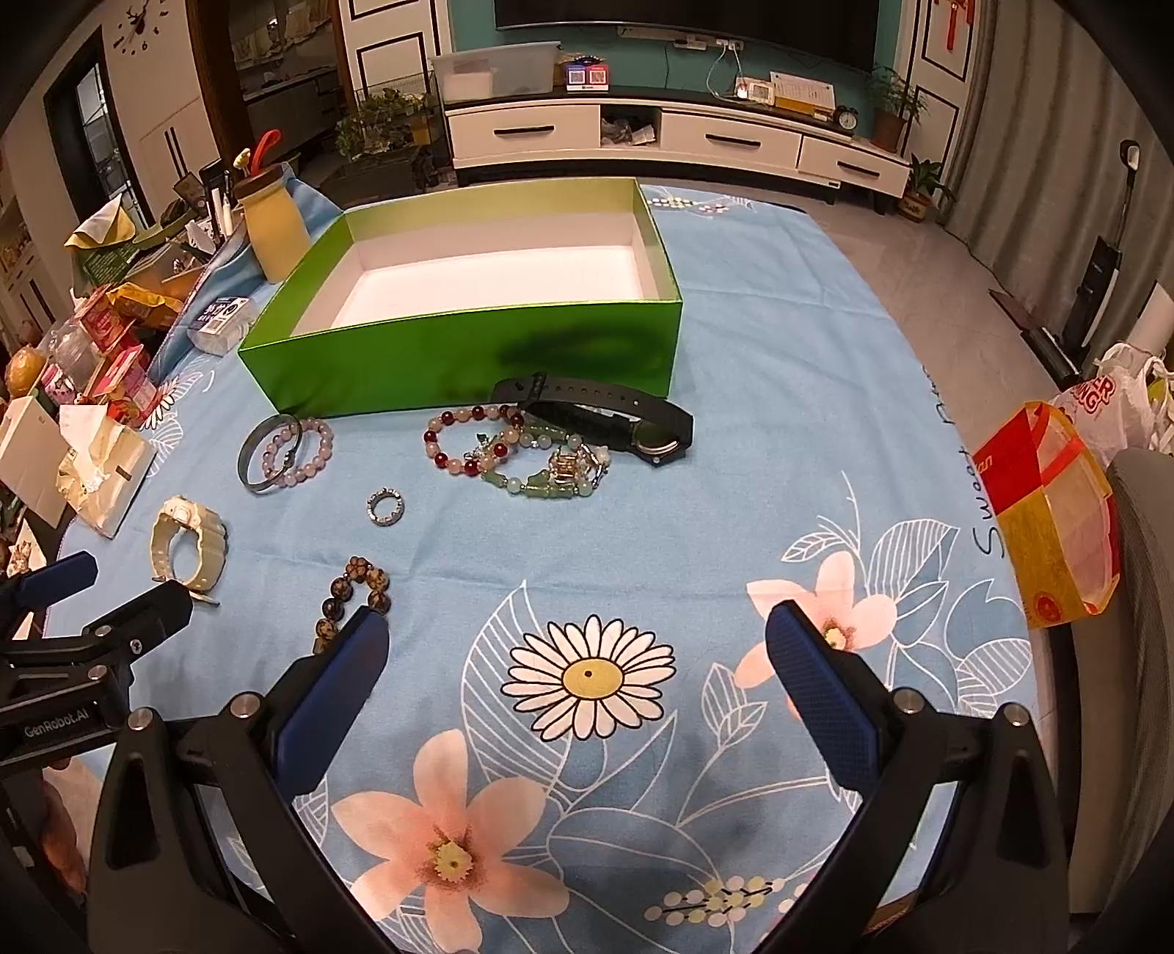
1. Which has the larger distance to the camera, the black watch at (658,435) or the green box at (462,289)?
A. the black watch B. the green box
B. the green box
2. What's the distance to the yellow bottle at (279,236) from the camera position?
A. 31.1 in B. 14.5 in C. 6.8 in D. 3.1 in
B. 14.5 in
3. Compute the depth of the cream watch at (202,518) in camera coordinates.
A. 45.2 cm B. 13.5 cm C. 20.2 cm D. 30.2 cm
C. 20.2 cm
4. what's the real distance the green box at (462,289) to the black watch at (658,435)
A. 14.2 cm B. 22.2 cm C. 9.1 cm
B. 22.2 cm
